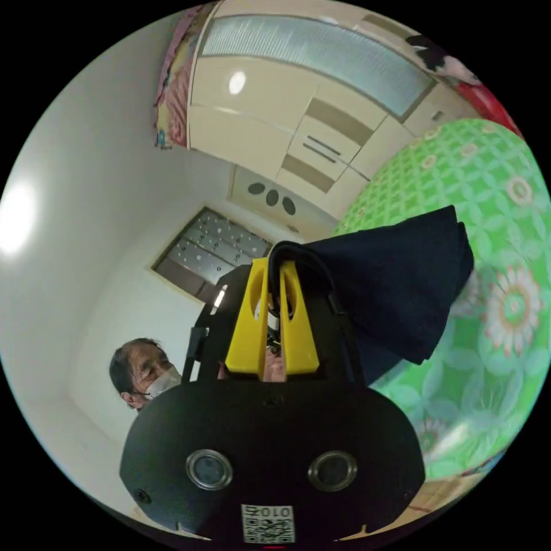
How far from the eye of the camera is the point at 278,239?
291.9 centimetres
